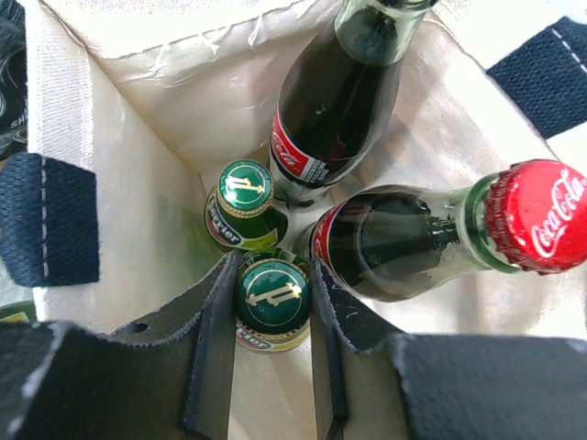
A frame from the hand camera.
### Of the spot at (79, 222) and the spot at (460, 153), which sits deeper in the scene?
the spot at (460, 153)

### distance camera the spot at (366, 341)
Answer in centimeters. Round it.
3 centimeters

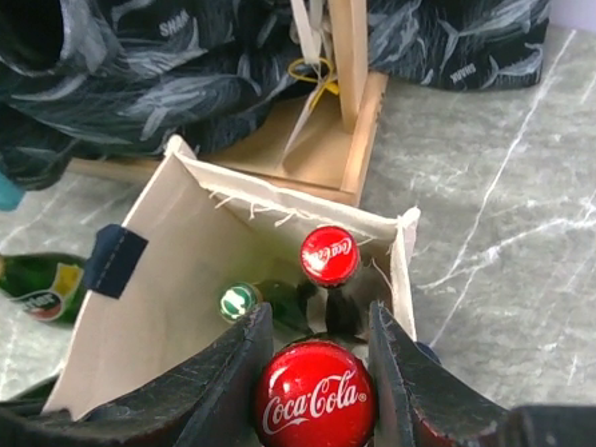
### Of the spot at (270, 211) and the spot at (190, 388), which sits deeper in the scene?
the spot at (270, 211)

### distance camera the spot at (239, 415)
Answer in centimeters. Round it.
9 centimeters

